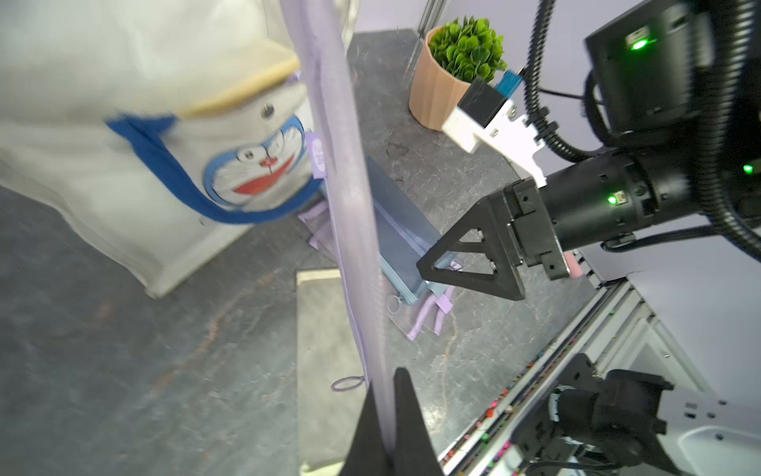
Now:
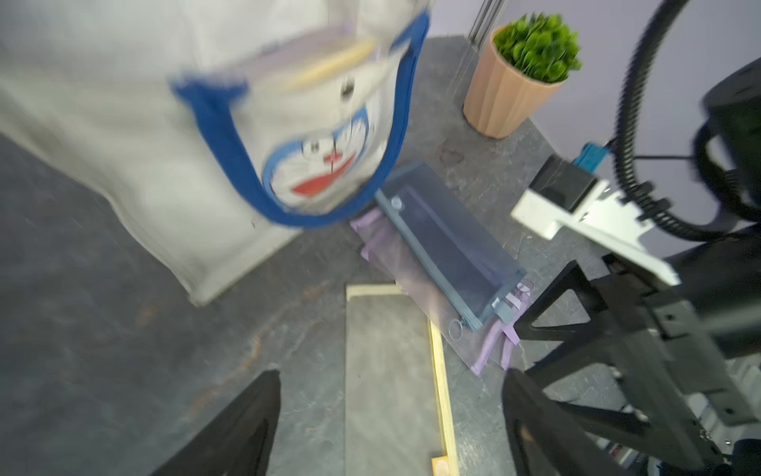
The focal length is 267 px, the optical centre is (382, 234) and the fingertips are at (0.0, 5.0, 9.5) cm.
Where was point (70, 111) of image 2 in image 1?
[18, 143]
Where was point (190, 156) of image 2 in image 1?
[132, 171]
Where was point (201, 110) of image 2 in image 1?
[133, 137]
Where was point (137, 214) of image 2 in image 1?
[88, 220]
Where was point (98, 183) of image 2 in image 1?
[48, 197]
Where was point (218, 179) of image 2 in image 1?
[160, 188]
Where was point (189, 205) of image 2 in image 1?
[136, 211]
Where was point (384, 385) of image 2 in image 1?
[331, 354]
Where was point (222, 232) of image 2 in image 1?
[172, 231]
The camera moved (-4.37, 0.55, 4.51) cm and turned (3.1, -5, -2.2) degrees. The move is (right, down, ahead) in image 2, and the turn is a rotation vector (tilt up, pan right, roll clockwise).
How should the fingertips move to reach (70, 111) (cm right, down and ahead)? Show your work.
Same point in image 1: (18, 143)
Lens distortion: small
Without the rotation = (18, 143) rotated by (-3.1, 5, 2.2) degrees = (86, 155)
Disparity in y = 155 - 111 = 44 px
Pixels from centre = 155 - 234 = -79 px
Depth = (focal length · move down - pixels from centre · move ahead) / disparity = (267 · 0.55 - (-79) · 4.51) / 44 = (146.85 - (-356.29)) / 44 = 503.14 / 44 = 11.4 cm
Right of the camera ≈ -13.4 cm
Down from the camera ≈ -4.9 cm
Offset = (right, down, depth) - fingertips = (-13.4, -4.9, 11.4) - (0.0, 5.0, 9.5) = (-13.4, -9.9, 1.9) cm
Between the fingers? no
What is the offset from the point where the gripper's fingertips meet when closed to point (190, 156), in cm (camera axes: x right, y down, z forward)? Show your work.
Same point in image 1: (132, 171)
Lens distortion: small
Without the rotation = (132, 171) rotated by (-3.1, 5, 2.2) degrees = (177, 182)
Disparity in y = 182 - 156 = 26 px
Pixels from centre = 182 - 234 = -52 px
Depth = (focal length · move down - pixels from centre · move ahead) / disparity = (267 · 0.55 - (-52) · 4.51) / 26 = (146.85 - (-234.52)) / 26 = 381.37 / 26 = 14.7 cm
Right of the camera ≈ -10.6 cm
Down from the camera ≈ -4.0 cm
Offset = (right, down, depth) - fingertips = (-10.6, -4.0, 14.7) - (0.0, 5.0, 9.5) = (-10.6, -9.0, 5.2) cm
Between the fingers? no
